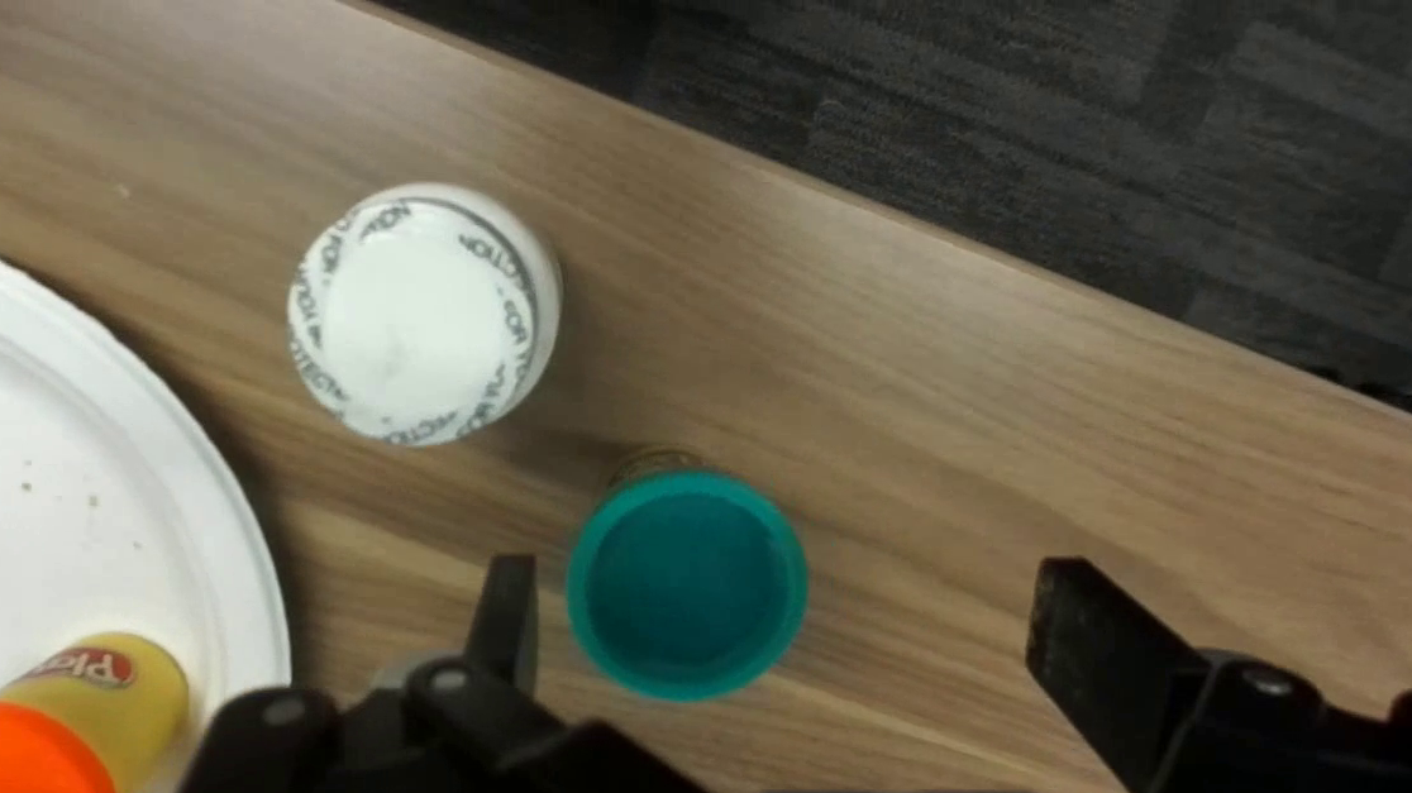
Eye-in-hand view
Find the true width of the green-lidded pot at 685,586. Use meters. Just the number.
0.051
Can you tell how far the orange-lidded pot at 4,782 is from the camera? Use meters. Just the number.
0.201
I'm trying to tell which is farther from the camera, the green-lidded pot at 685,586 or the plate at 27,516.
plate
